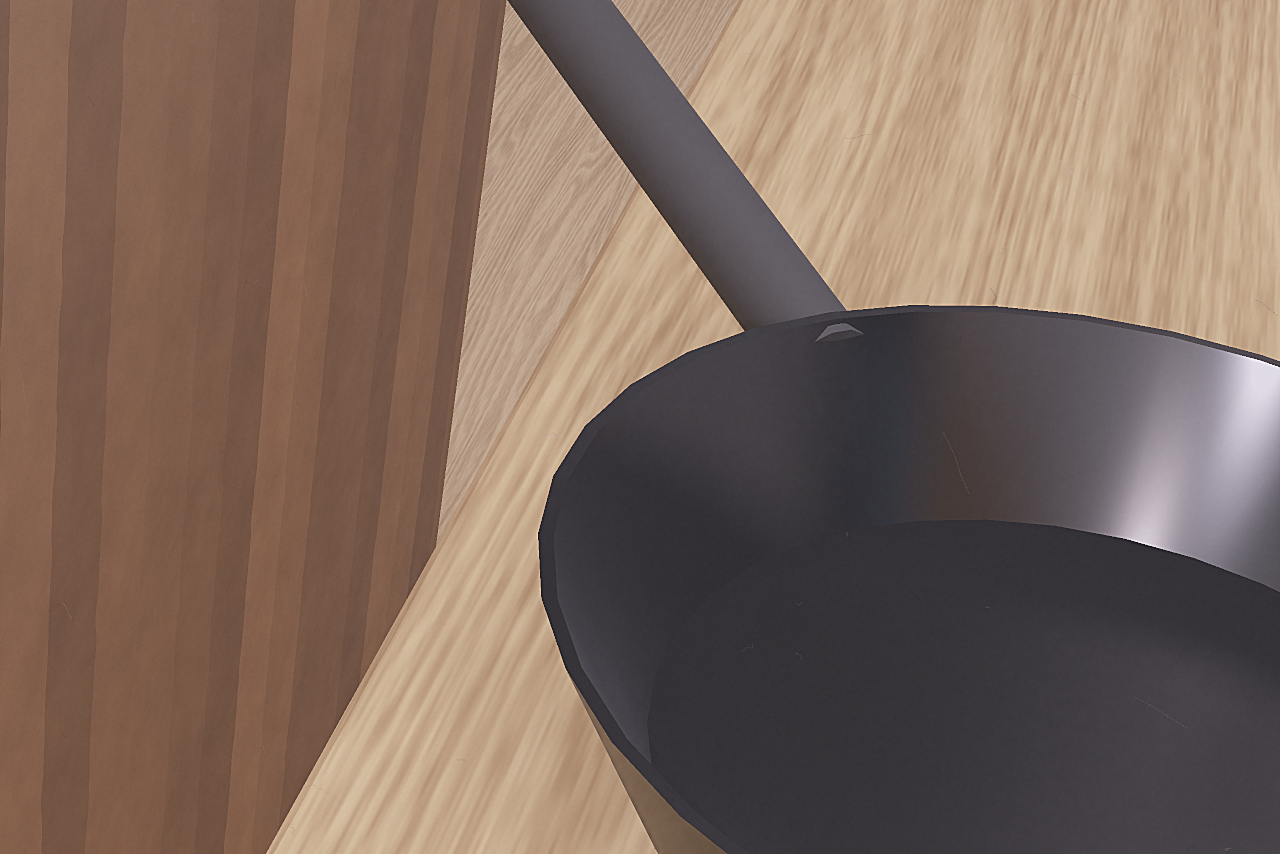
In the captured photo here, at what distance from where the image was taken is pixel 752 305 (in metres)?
0.599

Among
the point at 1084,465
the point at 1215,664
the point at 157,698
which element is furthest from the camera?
the point at 157,698

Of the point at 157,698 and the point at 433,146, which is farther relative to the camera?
the point at 433,146

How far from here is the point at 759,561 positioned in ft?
1.886

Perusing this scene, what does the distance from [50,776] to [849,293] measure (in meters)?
0.713

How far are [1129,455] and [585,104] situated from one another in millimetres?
161

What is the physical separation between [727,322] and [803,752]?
17.8cm

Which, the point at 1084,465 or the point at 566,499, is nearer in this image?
the point at 566,499

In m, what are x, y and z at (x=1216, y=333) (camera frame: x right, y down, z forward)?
(0.155, -0.025, 0.708)

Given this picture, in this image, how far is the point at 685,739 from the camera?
518 mm

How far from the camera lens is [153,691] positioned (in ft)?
4.687

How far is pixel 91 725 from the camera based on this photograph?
4.371ft

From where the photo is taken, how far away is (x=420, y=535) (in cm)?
206.4

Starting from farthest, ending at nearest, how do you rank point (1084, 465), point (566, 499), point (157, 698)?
1. point (157, 698)
2. point (1084, 465)
3. point (566, 499)

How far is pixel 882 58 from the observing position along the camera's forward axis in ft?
2.740

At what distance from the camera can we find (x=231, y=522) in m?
1.501

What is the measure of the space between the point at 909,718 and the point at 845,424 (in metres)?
0.082

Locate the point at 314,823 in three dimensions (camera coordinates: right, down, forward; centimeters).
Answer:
(-6.0, 7.3, 48.7)

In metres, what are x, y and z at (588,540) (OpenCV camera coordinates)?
(-0.010, 0.022, 0.518)

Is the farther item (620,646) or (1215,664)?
(1215,664)

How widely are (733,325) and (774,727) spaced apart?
0.558 ft

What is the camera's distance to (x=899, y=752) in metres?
0.525

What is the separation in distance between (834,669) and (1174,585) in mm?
93
